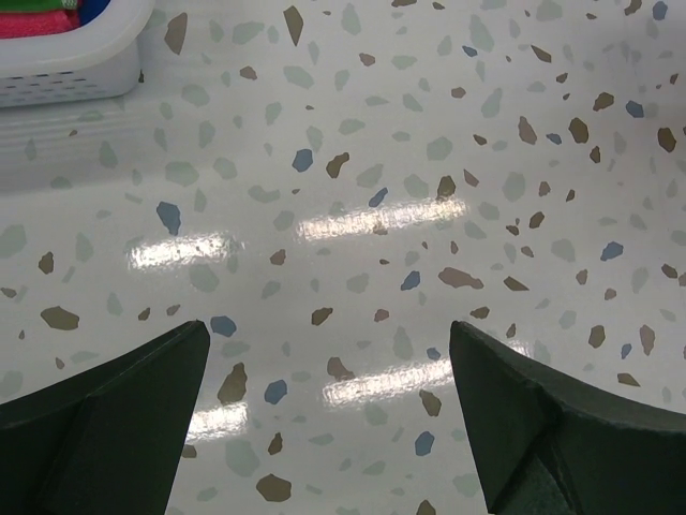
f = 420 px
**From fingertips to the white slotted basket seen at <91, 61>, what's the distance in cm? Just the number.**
13.4

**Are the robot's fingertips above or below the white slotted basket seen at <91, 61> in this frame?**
below

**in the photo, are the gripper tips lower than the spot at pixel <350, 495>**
no

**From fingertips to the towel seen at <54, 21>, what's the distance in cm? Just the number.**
22.2

